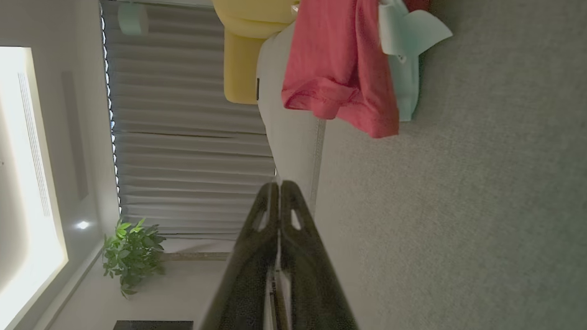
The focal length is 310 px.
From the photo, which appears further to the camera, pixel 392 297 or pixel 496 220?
pixel 392 297

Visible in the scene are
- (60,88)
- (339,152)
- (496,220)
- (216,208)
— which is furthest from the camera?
(216,208)

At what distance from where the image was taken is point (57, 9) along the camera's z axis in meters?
2.93

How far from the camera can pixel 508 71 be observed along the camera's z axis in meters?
0.14

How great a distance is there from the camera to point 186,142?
385.7 centimetres

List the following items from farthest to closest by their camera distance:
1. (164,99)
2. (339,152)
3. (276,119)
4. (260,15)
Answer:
(164,99) → (260,15) → (276,119) → (339,152)

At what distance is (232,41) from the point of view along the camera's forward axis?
271.4cm

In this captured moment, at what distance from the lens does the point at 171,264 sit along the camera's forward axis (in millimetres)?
3748

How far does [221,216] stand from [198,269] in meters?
0.81

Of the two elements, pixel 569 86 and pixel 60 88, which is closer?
pixel 569 86

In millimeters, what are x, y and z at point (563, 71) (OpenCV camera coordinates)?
(101, -35, 117)

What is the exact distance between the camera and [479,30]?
0.15m

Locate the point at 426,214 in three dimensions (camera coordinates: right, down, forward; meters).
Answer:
(0.080, 0.030, 0.188)

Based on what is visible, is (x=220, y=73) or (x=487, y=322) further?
(x=220, y=73)

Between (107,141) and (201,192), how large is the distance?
133.4cm

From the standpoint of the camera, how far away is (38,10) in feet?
8.76

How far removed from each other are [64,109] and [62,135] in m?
0.30

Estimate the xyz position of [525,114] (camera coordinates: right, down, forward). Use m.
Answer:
(0.097, -0.021, 0.131)

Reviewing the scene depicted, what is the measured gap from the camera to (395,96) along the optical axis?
0.19m

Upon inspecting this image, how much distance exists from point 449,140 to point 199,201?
4.25m

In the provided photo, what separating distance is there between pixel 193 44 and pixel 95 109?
1.42 metres

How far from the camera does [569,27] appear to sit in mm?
115

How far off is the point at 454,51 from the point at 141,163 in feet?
13.87
